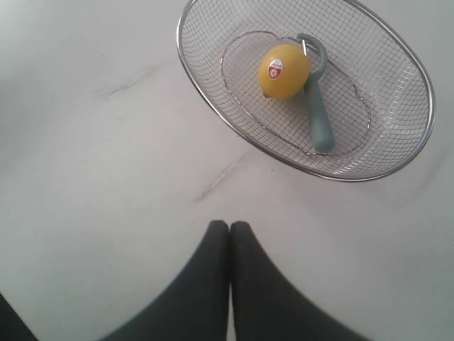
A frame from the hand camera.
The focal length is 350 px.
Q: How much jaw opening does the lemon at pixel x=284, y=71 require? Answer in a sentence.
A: I'd say 5.6 cm.
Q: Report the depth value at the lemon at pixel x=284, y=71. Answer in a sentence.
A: Its depth is about 39.6 cm.
